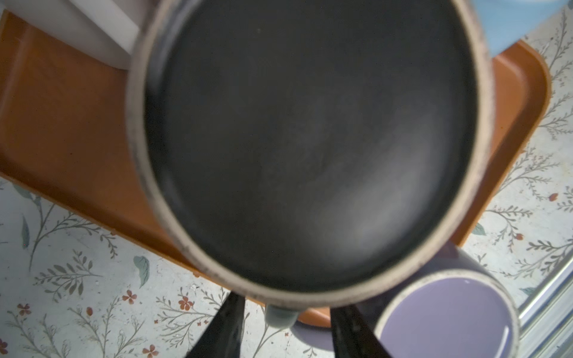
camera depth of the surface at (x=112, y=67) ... 153 mm.
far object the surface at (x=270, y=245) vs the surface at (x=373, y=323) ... The surface at (x=373, y=323).
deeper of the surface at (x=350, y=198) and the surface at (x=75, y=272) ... The surface at (x=75, y=272).
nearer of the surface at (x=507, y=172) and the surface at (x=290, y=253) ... The surface at (x=290, y=253).
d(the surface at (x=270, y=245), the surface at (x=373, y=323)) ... 71 mm.
